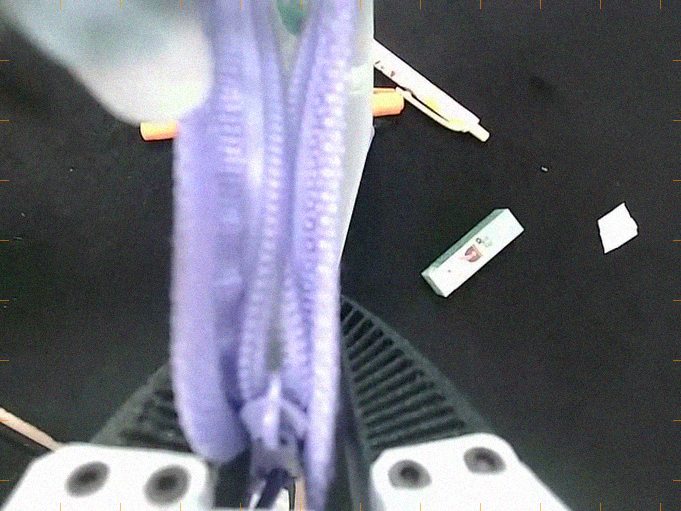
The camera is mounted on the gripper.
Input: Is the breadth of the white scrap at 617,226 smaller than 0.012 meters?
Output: no
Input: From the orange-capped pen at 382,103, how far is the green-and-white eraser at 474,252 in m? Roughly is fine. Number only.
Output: 0.10
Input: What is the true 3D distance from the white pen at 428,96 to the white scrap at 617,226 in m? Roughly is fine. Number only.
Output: 0.14
